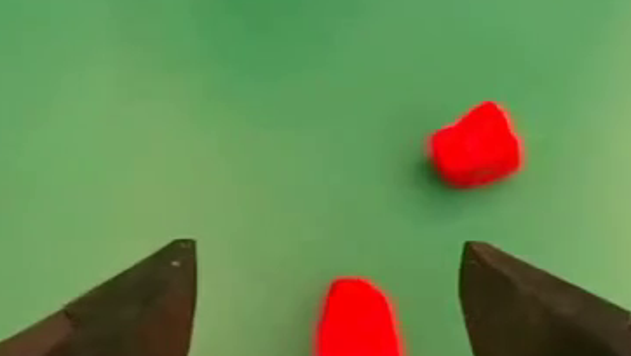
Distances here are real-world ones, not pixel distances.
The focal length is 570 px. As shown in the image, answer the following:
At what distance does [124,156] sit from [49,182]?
0.026 metres

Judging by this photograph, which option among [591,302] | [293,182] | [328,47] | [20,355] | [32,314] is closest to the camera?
[20,355]

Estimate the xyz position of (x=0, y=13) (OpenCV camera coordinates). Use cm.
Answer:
(-13.3, -7.0, 22.9)

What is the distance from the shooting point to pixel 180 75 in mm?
219

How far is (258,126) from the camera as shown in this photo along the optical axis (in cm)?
20.9

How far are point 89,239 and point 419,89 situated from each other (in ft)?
0.447

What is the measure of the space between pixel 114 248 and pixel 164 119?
0.054 meters

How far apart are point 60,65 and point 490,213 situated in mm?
172

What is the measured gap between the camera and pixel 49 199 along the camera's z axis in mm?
183

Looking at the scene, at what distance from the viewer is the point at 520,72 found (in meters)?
0.239

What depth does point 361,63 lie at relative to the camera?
0.232 m

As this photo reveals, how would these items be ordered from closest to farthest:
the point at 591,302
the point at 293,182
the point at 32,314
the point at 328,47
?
the point at 591,302
the point at 32,314
the point at 293,182
the point at 328,47

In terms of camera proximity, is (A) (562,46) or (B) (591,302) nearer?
(B) (591,302)

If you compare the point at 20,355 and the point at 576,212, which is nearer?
the point at 20,355

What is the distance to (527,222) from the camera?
19.9cm

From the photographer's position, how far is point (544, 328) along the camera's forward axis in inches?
3.26

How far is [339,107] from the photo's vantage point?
8.60 inches

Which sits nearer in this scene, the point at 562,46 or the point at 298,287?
the point at 298,287

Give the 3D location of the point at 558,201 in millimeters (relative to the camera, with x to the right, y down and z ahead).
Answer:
(85, 8, 205)

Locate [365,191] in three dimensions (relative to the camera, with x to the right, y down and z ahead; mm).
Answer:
(17, 5, 199)

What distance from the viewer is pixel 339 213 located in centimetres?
19.2

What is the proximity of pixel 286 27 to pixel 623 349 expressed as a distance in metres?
0.197

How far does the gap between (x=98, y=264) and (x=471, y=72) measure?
0.532ft
